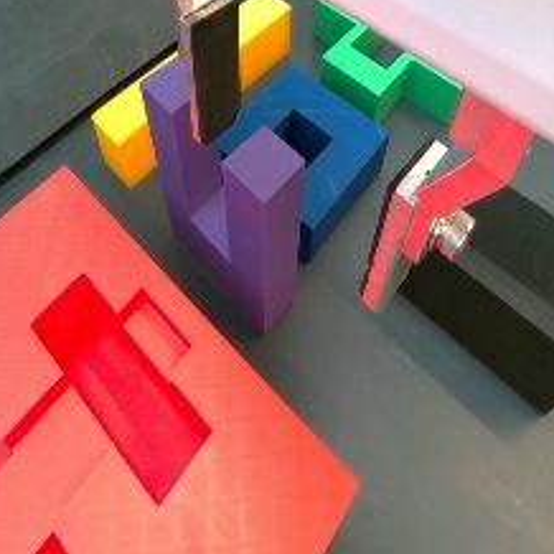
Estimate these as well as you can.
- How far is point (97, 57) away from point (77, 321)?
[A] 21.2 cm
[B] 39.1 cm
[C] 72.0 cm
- A
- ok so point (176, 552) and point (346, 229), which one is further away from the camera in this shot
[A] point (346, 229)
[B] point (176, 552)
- A
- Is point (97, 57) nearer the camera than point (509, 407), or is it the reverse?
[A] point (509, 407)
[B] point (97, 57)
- A
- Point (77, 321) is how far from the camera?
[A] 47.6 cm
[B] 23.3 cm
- B
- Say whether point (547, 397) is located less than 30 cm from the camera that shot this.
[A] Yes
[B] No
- A
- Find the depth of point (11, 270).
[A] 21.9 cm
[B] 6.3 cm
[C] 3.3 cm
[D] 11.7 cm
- A
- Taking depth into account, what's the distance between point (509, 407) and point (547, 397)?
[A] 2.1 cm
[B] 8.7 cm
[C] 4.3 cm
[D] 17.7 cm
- A
